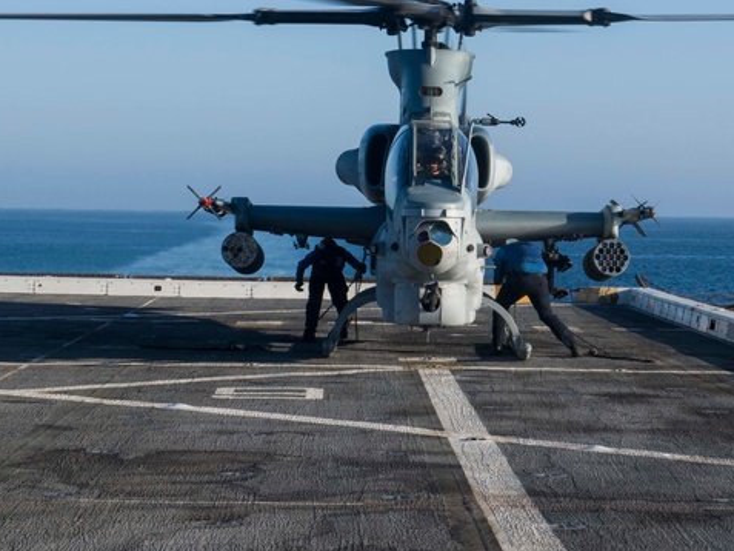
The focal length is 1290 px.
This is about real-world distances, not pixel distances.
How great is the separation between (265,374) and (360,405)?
3.83 meters

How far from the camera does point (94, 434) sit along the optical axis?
16.2 metres

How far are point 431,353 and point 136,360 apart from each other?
18.0 feet

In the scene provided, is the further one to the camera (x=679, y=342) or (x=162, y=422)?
(x=679, y=342)

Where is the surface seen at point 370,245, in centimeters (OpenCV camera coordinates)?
(7, -54, 2330)

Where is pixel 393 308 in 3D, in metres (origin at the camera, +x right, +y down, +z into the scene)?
(0.44, 0.55, 21.58)

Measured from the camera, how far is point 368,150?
79.7ft

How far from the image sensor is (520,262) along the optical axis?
25.0m

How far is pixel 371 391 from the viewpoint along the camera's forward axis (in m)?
20.0

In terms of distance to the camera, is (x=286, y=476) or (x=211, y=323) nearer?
(x=286, y=476)

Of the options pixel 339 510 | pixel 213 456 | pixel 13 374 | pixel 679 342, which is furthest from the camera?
pixel 679 342

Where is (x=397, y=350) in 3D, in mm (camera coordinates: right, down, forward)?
(618, 1459, 25547)

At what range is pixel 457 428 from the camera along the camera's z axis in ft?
54.5

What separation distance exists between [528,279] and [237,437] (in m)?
10.4

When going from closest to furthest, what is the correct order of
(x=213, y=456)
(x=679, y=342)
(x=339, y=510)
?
(x=339, y=510)
(x=213, y=456)
(x=679, y=342)

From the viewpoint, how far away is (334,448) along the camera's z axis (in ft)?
50.2

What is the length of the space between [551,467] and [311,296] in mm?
12852

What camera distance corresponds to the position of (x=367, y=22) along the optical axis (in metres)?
23.8

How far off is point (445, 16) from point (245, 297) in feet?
60.6

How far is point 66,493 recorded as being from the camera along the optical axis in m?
12.9

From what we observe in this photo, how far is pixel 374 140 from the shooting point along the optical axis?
24283 mm

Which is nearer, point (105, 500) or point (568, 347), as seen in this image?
point (105, 500)

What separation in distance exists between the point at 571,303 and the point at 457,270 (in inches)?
795
